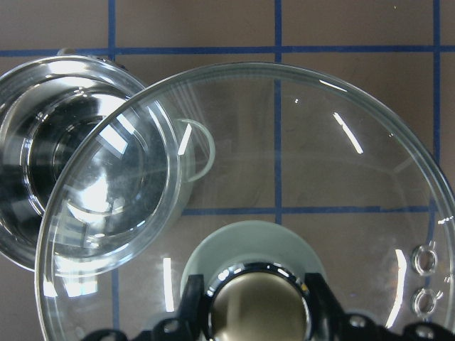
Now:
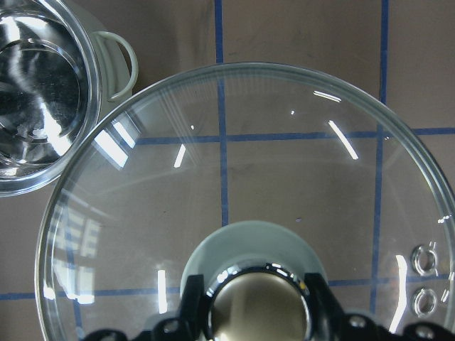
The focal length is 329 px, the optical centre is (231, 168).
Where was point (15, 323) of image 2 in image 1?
out of view
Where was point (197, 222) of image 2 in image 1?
hidden
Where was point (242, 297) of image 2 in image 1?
moved
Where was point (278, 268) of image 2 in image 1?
moved
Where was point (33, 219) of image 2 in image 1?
hidden
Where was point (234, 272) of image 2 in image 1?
moved
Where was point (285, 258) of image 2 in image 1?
moved
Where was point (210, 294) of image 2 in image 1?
moved
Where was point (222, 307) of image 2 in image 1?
moved
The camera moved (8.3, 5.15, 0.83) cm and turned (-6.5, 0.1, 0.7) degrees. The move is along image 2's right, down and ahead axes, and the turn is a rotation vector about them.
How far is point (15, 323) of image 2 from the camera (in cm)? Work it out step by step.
Same point in image 1: out of view, so can't triangulate
Depth ≈ 51.8 cm
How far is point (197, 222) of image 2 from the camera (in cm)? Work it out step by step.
Same point in image 1: hidden, so can't triangulate
Depth ≈ 45.1 cm
